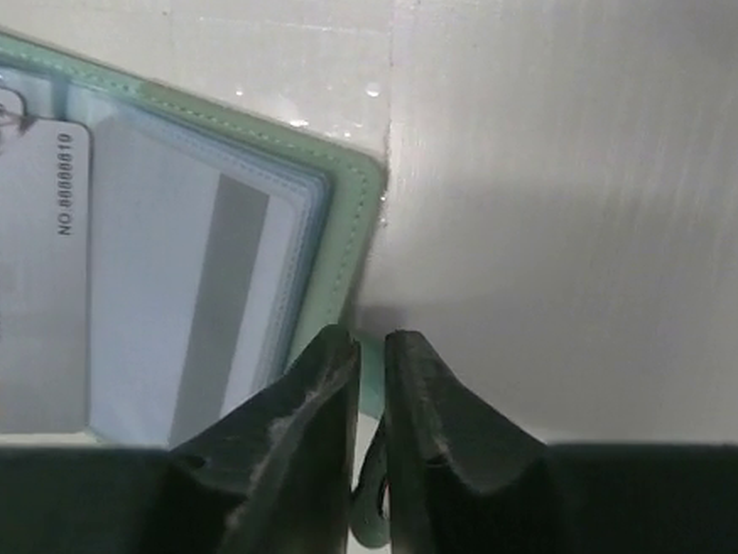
[request] Point (642,374) is how far from the camera? I need it in mm.
[reply] 147 mm
[request] Along the viewing direction, how far away is point (277,372)? I need it in mm.
[reply] 163 mm
[request] What is the distance between the camera and point (573,362)? I need it in mm.
[reply] 150 mm
[request] Can you tell how far point (127,313) is from the camera? I need it in mm.
[reply] 165 mm
